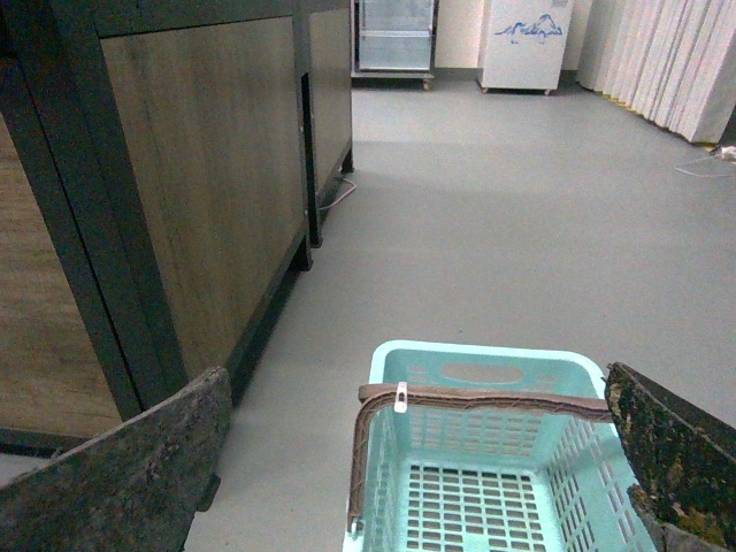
[request] the depth at the handle at column 495, row 398? Use mm.
[reply] 381 mm
[request] Left or right: where is the handle at column 495, row 398 relative to the jaws?
[reply] right
